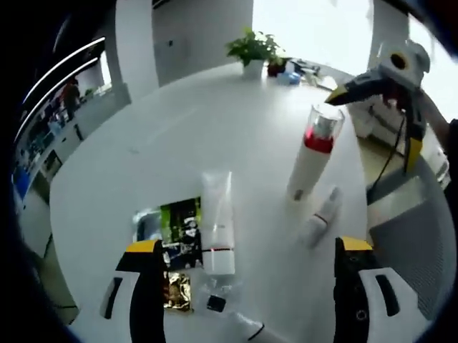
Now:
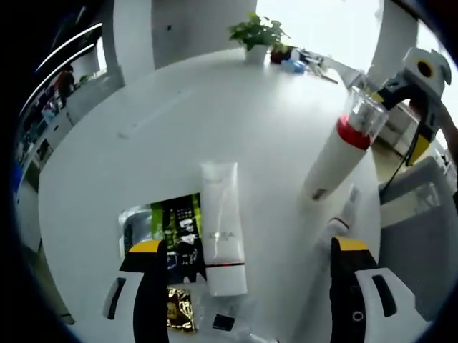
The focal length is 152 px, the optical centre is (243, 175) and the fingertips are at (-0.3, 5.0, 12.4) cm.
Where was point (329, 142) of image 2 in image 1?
[300, 150]
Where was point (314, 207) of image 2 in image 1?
[296, 206]
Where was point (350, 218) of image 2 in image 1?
[329, 215]
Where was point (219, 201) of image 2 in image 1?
[215, 201]
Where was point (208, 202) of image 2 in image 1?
[206, 203]
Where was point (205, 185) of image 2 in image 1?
[203, 190]
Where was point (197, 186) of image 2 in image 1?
[198, 191]
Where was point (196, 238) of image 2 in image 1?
[197, 232]
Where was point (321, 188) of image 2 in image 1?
[299, 189]
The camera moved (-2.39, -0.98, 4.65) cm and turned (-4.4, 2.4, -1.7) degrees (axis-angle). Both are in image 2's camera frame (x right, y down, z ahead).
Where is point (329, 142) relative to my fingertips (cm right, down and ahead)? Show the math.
Same point in image 1: (300, 150)
Lens distortion: too large to triangulate
Estimated depth ~ 13.9 cm
Right of the camera ~ 9.1 cm
Down from the camera ~ -3.5 cm
Offset = (right, down, depth) - fingertips = (9.1, -3.5, 13.9) - (-0.3, 5.0, 12.4) = (9.4, -8.5, 1.5) cm
Between the fingers? no
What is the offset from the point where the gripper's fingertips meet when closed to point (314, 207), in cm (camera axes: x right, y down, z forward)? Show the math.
Same point in image 1: (296, 206)
Lens distortion: too large to triangulate
Estimated depth ~ 20.3 cm
Right of the camera ~ 10.5 cm
Down from the camera ~ 4.7 cm
Offset = (right, down, depth) - fingertips = (10.5, 4.7, 20.3) - (-0.3, 5.0, 12.4) = (10.8, -0.3, 7.9) cm
Between the fingers? no
